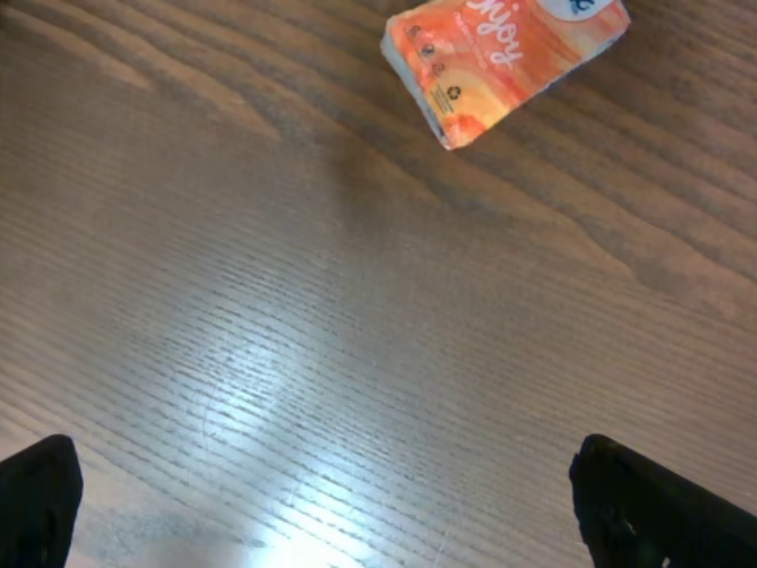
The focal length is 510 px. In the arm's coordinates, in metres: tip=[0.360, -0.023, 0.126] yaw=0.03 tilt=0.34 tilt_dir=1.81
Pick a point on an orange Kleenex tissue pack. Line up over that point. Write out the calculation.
Orange Kleenex tissue pack: pixel (480, 52)
Going straight down, the gripper lands at: (341, 323)
Offset right in the image ≈ 0.047 m
Offset up in the image ≈ 0.104 m
Image right, in the arm's axes = (cos(yaw), sin(yaw)) = (cos(0.03), sin(0.03)) = (1.000, 0.030)
Image up, in the arm's axes = (-sin(yaw), cos(yaw)) = (-0.030, 1.000)
Move = offset right × image right + offset up × image up = 0.047 × (1.000, 0.030) + 0.104 × (-0.030, 1.000) = (0.044, 0.105) m
Target = tip + move = (0.360, -0.023) + (0.044, 0.105) = (0.404, 0.082) m
Length of the move = √(0.044² + 0.105²) = 0.114 m
Lined up before moving (within 0.02 m)? 0.114 ≥ 0.02, so no
